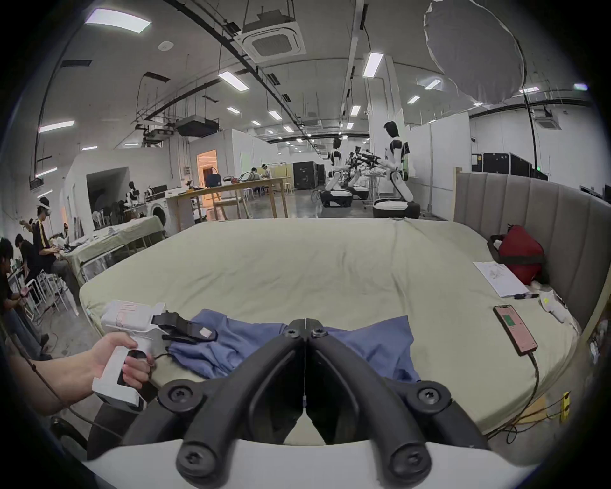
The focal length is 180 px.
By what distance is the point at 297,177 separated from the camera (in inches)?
309.73

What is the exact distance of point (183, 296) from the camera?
425mm

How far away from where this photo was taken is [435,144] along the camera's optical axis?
227.7 cm

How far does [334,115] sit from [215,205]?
775.0 centimetres

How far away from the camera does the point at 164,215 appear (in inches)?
87.18

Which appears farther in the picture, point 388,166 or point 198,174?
point 198,174

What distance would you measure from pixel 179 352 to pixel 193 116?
7.272 metres

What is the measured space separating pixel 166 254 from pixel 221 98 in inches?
346.68

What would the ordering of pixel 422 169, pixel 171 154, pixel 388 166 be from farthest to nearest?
pixel 171 154 > pixel 422 169 > pixel 388 166

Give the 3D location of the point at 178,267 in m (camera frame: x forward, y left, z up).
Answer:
(0.610, 0.514, -0.090)

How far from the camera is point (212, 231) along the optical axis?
43.15 inches

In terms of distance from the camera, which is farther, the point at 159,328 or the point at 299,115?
the point at 299,115

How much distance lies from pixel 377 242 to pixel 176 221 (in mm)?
2796

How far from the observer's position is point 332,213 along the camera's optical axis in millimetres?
3446

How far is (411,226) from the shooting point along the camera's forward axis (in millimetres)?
910

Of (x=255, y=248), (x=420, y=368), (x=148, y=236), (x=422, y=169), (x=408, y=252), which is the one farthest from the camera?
(x=422, y=169)

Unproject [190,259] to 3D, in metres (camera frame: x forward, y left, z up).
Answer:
(0.671, 0.491, -0.064)

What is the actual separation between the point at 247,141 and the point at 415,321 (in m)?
8.667

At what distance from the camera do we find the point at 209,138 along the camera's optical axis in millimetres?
6023

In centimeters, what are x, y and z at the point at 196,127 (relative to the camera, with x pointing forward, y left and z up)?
(493.4, 403.8, 434.2)

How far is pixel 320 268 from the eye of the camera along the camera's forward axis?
0.554 m

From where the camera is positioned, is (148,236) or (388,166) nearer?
(148,236)

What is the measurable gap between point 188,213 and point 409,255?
3098 mm
